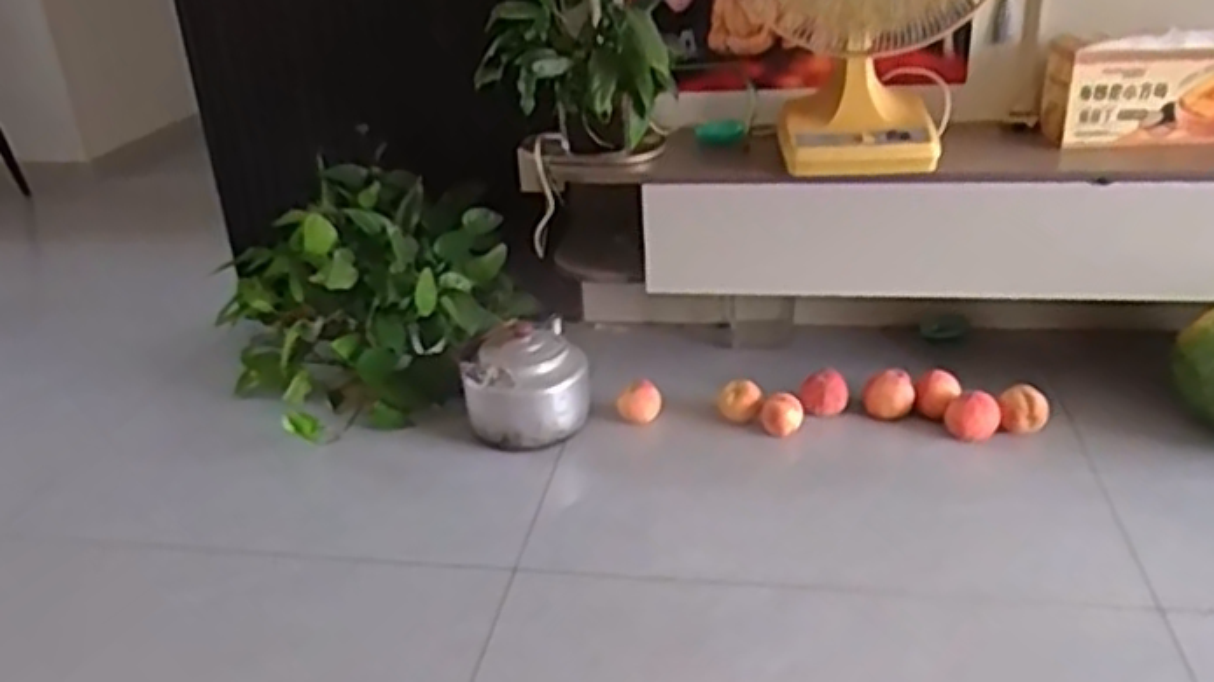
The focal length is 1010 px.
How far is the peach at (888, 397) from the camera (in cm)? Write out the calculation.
Endpoints: (861, 395), (915, 395)
Physical span ~ 8.6 cm
Apparent span = 915 - 861 = 54 px
Distance from the camera = focal length * physical span / apparent span = 1010 * 8.6 / 54 = 160.9 cm
